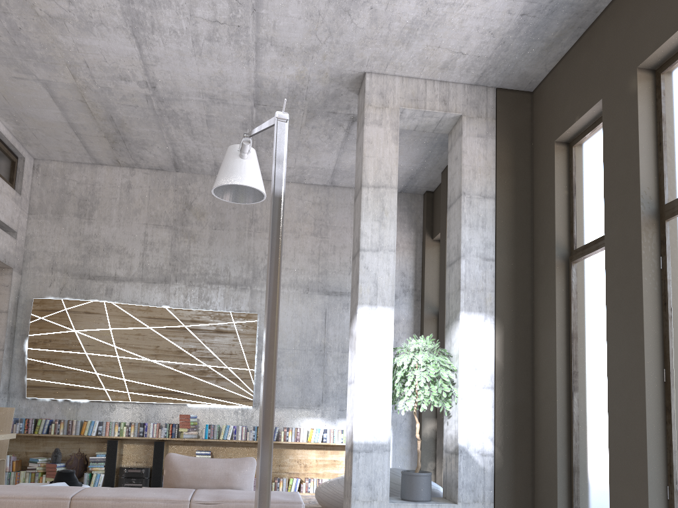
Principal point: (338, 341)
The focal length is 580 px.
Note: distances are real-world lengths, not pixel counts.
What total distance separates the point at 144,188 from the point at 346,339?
4.12 metres

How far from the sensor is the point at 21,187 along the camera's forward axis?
8886 millimetres

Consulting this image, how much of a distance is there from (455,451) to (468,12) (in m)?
4.41

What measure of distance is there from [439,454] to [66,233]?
675cm

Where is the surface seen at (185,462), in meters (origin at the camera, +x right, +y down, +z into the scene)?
(-0.93, 0.74, 3.52)

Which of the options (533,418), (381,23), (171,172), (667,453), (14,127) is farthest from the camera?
(171,172)

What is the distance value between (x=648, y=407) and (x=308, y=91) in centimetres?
515

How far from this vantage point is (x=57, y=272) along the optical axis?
912 centimetres

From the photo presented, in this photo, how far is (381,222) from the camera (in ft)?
21.0

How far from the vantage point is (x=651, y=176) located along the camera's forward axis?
4793 mm

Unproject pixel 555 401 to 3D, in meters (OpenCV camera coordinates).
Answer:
(2.21, 0.62, 5.93)

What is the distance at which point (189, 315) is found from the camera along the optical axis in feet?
30.5

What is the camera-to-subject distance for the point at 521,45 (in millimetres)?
6017

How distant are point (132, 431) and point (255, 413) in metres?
1.88

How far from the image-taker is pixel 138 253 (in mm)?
9340

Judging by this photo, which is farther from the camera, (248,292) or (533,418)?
(248,292)

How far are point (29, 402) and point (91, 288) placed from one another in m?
1.96

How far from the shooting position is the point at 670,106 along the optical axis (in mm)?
4757

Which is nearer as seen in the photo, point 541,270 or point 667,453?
point 667,453

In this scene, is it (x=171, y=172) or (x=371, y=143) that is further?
(x=171, y=172)

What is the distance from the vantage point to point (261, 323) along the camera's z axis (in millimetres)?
9489

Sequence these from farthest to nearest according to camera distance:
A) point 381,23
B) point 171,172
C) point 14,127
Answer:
point 171,172, point 14,127, point 381,23

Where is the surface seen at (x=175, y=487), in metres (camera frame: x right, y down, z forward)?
(-0.98, 0.88, 3.49)
